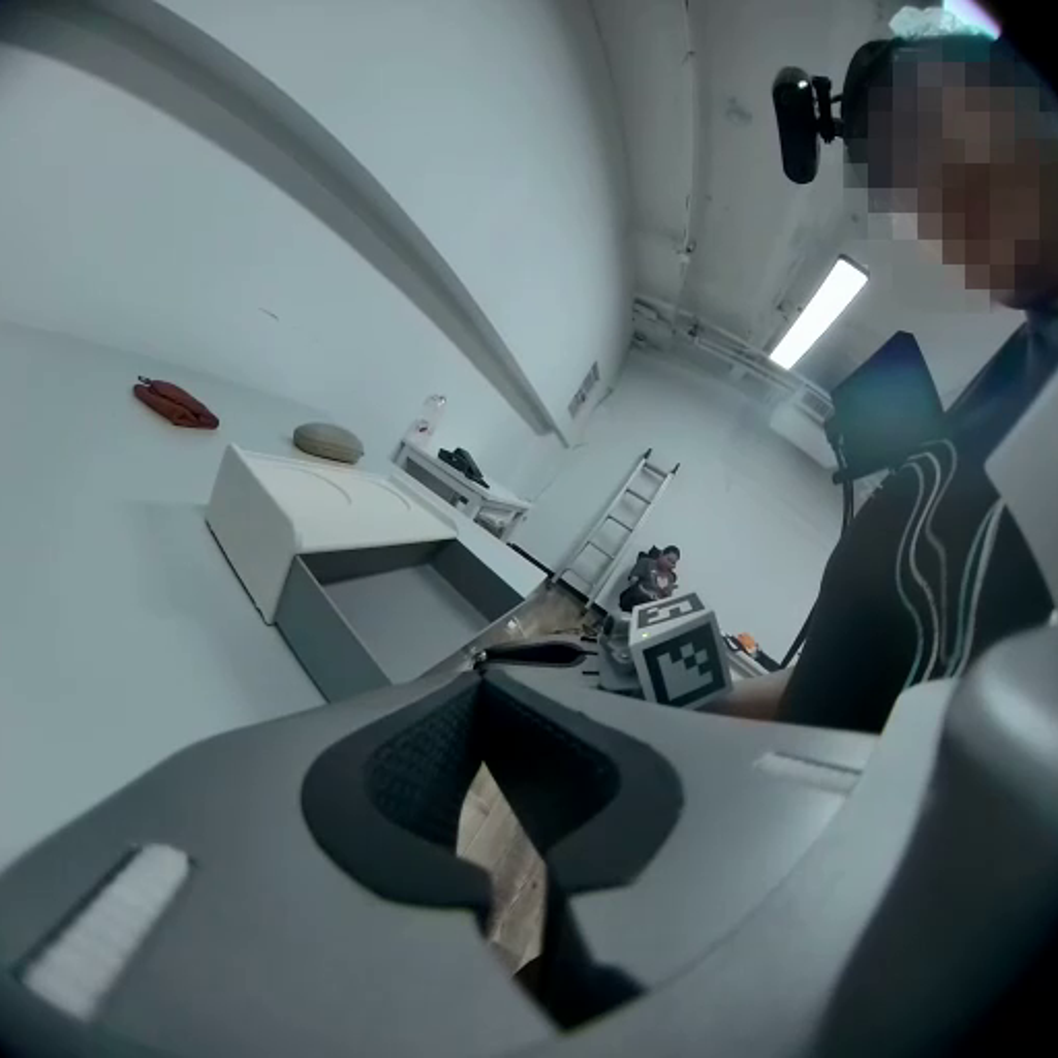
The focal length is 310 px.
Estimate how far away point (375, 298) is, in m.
0.964
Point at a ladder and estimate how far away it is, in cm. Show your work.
Location: (635, 494)
Opposite edges: (574, 588), (660, 469)
Size in pixels = sqrt((660 - 574)**2 + (588 - 469)**2) = 147 px
Physical size ~ 164.2 cm
Depth = focal length * physical size / size in pixels = 310 * 164.2 / 147 = 346.3 cm
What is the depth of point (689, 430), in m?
3.071
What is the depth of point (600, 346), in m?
2.514
